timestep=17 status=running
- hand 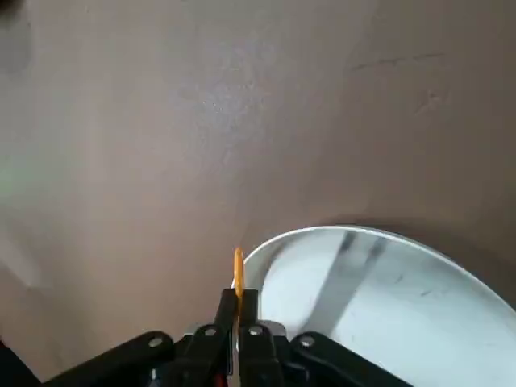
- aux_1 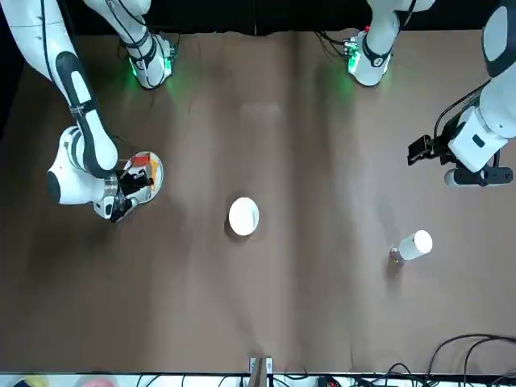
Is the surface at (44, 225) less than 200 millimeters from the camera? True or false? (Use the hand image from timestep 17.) false
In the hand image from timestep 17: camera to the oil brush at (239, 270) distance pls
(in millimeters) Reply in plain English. Close to 157 millimeters.
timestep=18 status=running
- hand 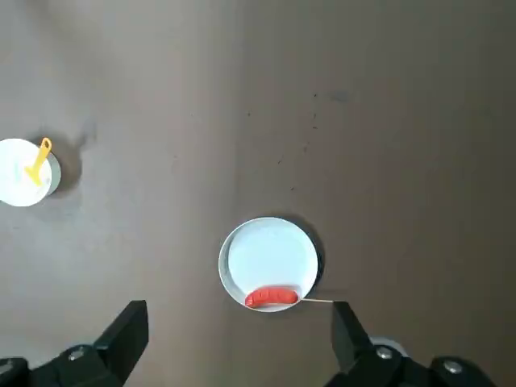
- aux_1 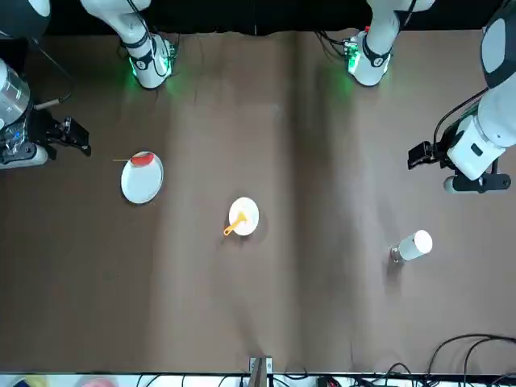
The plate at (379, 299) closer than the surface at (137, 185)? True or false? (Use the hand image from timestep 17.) true
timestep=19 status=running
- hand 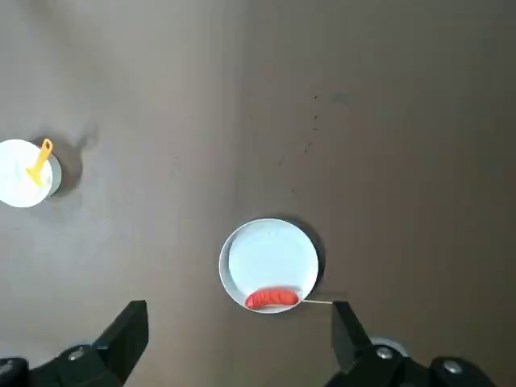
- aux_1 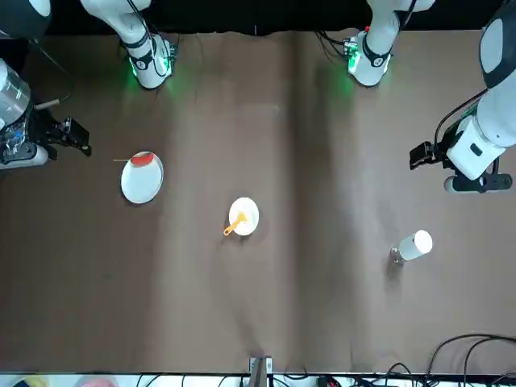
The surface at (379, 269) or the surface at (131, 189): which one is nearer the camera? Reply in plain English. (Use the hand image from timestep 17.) I'd say the surface at (379, 269).
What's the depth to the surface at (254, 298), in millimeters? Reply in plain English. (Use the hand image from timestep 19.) Somewhere near 578 millimeters.
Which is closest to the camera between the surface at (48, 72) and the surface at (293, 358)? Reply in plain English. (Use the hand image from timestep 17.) That would be the surface at (293, 358).
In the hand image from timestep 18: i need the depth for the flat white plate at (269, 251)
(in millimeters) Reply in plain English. Roughly 588 millimeters.
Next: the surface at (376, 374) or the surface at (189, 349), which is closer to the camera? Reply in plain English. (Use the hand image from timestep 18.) The surface at (376, 374) is the nearer one.
